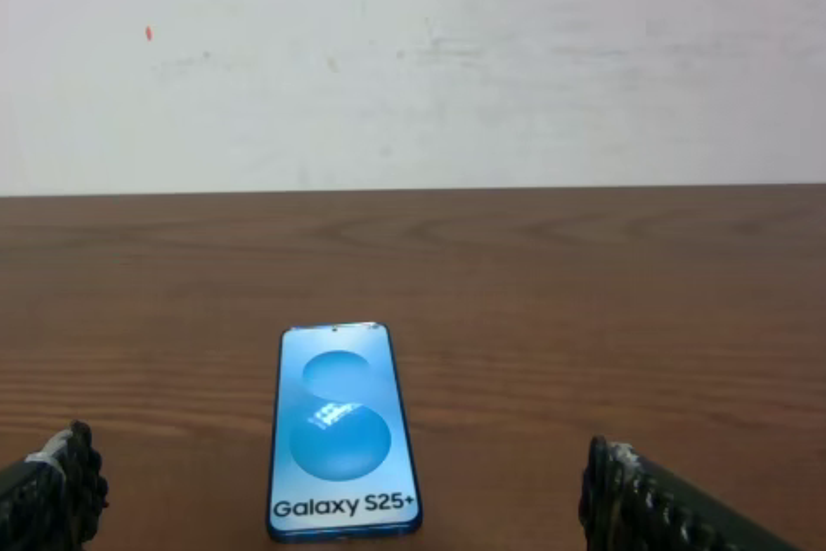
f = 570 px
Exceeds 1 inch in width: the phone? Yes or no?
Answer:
Yes.
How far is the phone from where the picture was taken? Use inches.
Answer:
~11.2 inches.
